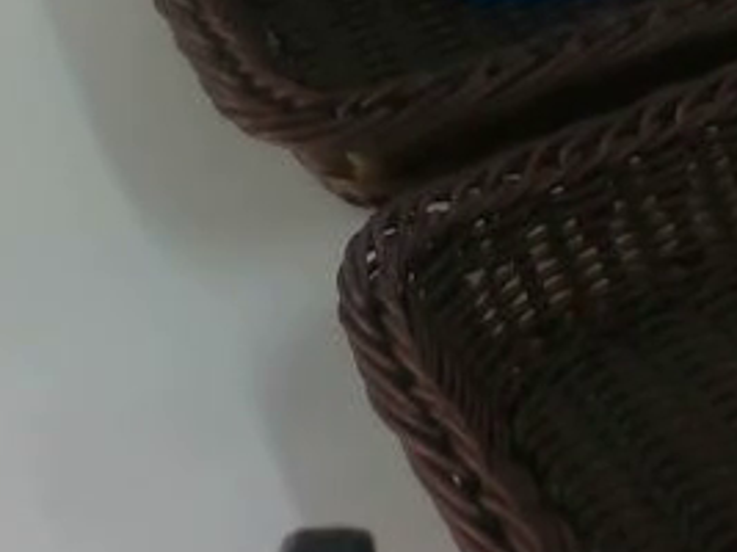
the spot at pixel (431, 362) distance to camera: 402 mm
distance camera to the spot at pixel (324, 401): 465 mm
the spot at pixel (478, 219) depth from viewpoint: 432 mm
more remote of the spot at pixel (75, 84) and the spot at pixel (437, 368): The spot at pixel (75, 84)
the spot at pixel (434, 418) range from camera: 390 mm
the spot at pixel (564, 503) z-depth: 435 mm
